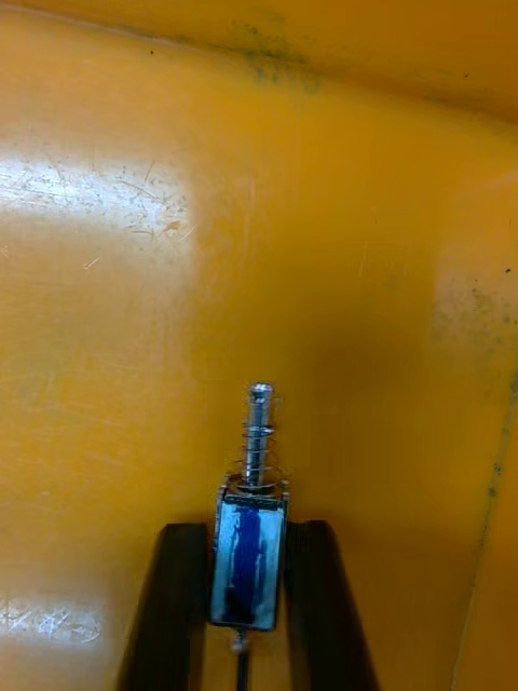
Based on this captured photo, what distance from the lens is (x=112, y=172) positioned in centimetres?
9.8

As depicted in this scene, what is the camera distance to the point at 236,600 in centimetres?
9.0

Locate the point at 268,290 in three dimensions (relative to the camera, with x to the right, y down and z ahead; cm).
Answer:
(0.5, -1.1, 10.3)

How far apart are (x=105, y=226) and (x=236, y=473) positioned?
68 mm

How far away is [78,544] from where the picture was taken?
0.104m

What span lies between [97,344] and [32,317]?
0.63 inches

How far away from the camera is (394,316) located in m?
0.107

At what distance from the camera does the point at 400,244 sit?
4.15 inches

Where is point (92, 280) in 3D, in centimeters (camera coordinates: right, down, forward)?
(-3.7, -1.3, 9.9)

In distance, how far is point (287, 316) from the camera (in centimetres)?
10.4

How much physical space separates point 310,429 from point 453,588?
0.202 ft

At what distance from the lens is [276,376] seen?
0.105m

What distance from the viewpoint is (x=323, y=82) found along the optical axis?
3.92 inches

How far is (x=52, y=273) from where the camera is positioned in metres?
0.098

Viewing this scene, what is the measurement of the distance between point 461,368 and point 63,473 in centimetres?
10.4

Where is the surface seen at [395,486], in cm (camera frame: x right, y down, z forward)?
(3.9, 4.0, 11.1)

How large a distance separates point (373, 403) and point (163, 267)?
0.062 meters

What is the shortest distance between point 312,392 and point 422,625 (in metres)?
0.073
